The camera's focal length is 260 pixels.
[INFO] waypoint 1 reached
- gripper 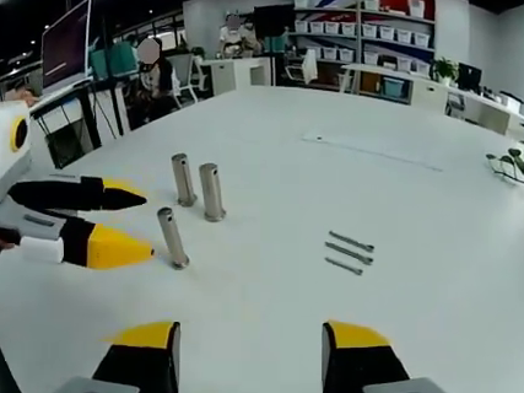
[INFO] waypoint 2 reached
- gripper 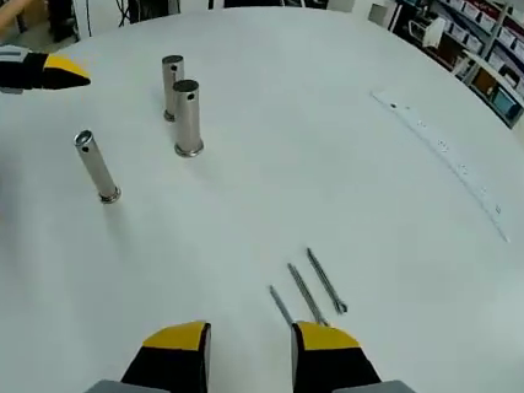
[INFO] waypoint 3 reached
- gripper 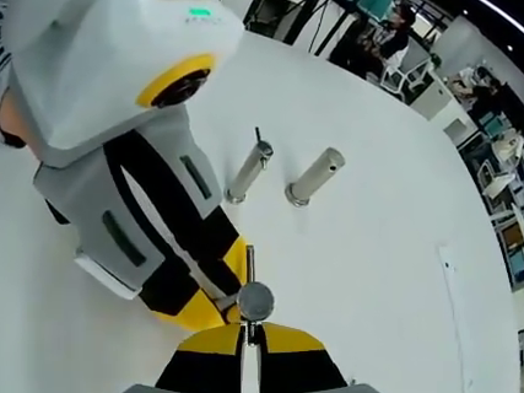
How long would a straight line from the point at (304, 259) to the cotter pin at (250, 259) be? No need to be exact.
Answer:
0.09 m.
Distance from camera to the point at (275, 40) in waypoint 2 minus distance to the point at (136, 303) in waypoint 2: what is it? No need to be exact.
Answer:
0.27 m.
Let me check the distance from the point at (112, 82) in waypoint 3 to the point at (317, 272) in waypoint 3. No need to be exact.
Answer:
0.21 m.
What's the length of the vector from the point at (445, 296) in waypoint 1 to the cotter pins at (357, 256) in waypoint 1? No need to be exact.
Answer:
0.10 m.
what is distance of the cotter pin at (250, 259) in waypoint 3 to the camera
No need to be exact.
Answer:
0.15 m.
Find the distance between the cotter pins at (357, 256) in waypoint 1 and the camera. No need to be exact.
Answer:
0.24 m.
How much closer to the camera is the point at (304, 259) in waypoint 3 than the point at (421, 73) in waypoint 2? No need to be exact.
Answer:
0.28 m.
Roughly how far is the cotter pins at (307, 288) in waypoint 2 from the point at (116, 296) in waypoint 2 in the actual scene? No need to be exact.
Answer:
0.13 m.
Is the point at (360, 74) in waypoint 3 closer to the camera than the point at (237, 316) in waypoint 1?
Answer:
No.
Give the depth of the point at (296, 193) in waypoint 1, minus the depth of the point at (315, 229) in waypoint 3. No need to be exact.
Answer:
0.10 m.
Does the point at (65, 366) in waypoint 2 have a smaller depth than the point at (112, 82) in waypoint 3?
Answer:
No.
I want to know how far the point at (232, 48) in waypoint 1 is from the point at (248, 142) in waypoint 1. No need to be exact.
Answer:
4.60 m.
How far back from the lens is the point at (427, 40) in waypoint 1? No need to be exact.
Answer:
3.48 m.
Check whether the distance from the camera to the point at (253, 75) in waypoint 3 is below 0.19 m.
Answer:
No.
